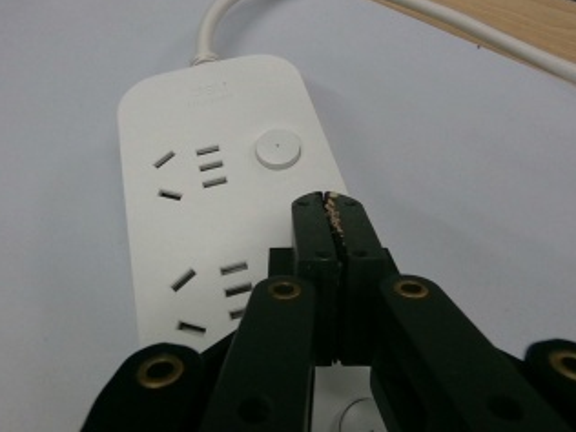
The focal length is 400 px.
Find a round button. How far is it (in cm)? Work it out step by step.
Position in the image: (277, 148)
Edge pixels: (256, 149), (299, 149)
Size in pixels = 299 - 256 = 43 px
True size ≈ 1.4 cm
Depth = focal length · true size / size in pixels = 400 · 1.4 / 43 = 13.0 cm
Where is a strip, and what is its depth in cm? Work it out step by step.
Position in the image: (181, 132)
Edge pixels: (127, 212), (346, 190)
Size in pixels = √((346 - 127)² + (212 - 190)²) = 220 px
True size ≈ 6.7 cm
Depth = focal length · true size / size in pixels = 400 · 6.7 / 220 = 12.2 cm
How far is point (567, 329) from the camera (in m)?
0.130
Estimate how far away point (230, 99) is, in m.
0.138
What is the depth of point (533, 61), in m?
0.186
